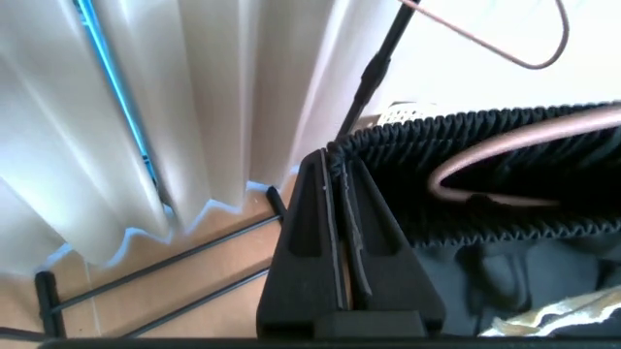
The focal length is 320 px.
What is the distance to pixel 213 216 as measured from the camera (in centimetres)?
117.5

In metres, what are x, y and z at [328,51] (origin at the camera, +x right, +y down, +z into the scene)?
(0.049, -0.294, 0.748)

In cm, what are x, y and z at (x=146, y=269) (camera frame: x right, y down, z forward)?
(-53.5, 31.3, 103.8)

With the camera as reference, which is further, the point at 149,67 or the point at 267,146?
the point at 267,146

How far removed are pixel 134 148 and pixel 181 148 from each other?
0.351 feet

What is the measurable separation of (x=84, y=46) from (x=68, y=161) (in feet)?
0.914

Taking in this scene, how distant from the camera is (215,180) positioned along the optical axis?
0.977m

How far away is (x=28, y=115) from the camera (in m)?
0.525

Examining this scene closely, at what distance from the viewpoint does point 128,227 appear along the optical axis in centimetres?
99.0

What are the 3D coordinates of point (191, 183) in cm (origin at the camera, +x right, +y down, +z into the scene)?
(-33.8, 2.4, 91.8)

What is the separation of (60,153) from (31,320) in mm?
644

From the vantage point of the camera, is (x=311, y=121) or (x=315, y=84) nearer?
(x=315, y=84)

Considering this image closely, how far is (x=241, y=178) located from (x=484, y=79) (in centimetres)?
86.9

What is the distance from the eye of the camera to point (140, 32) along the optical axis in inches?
19.59

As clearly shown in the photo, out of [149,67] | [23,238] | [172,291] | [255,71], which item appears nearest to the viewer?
[149,67]

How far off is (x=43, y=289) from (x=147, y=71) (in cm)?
82.6

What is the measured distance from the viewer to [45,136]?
0.568 m

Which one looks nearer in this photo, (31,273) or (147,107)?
(147,107)

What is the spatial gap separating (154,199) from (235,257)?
36.5cm

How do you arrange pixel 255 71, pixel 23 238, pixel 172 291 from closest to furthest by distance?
pixel 255 71 → pixel 23 238 → pixel 172 291

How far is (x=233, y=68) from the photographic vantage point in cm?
63.8

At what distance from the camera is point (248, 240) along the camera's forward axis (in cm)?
117.2

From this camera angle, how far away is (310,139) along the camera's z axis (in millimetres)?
1049
